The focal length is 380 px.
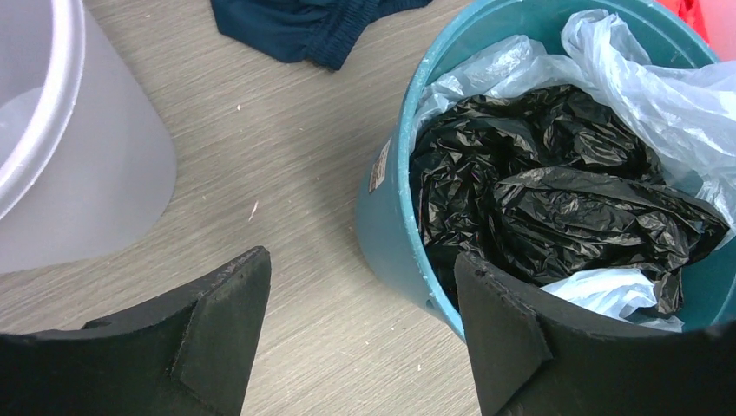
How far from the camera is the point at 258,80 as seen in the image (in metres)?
0.449

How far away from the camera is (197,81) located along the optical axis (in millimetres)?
433

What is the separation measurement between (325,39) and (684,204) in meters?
0.374

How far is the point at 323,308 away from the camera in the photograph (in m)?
0.436

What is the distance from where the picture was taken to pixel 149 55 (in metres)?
0.425

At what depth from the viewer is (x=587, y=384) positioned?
61 mm

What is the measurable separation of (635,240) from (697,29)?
0.513 meters

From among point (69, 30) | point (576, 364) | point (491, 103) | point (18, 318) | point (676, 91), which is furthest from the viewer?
point (18, 318)

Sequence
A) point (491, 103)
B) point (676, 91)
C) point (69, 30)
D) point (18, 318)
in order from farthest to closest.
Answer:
point (18, 318), point (491, 103), point (676, 91), point (69, 30)

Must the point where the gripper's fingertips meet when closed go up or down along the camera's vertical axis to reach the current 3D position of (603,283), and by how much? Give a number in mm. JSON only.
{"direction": "down", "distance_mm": 23}

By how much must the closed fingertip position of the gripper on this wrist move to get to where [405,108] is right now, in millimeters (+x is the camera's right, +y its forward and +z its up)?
(21, 37, 68)

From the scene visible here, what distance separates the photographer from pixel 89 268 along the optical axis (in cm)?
38.8

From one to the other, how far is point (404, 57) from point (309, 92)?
0.136 metres

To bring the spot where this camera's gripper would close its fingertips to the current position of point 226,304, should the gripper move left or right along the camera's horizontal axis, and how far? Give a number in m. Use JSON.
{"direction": "left", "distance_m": 0.036}

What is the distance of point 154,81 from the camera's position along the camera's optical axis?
0.423 meters

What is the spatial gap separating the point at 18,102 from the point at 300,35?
1.002 ft

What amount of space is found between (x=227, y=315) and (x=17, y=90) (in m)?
0.464

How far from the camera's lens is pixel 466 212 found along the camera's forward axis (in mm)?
249

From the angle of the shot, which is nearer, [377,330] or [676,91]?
[676,91]

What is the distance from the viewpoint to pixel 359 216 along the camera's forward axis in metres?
0.399

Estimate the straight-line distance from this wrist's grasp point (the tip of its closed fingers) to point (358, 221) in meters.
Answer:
0.266

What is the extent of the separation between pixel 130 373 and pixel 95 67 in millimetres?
190

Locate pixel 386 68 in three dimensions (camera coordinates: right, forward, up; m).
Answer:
(0.024, 0.486, 0.184)

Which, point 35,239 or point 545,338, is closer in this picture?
point 545,338

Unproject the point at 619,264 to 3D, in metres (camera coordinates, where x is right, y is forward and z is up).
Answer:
(0.146, 0.216, -0.032)

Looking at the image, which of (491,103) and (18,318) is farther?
(18,318)

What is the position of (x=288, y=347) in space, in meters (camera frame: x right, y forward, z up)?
(-0.090, 0.423, -0.155)
